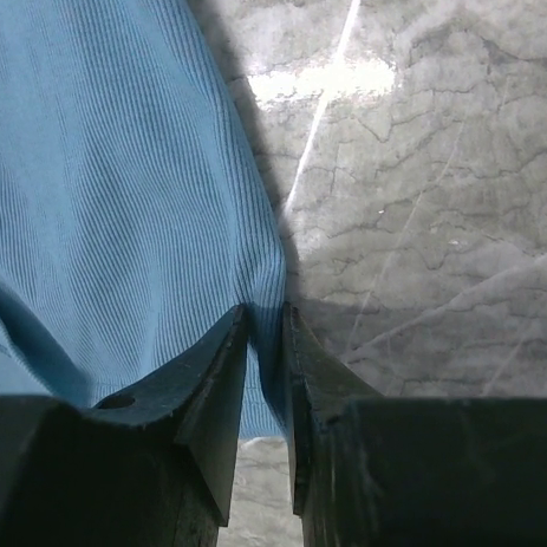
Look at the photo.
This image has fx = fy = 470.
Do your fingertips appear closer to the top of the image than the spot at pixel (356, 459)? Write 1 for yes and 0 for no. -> 1
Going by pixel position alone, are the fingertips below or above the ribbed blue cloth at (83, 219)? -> below
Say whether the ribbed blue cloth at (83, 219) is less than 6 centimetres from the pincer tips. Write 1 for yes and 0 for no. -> 0
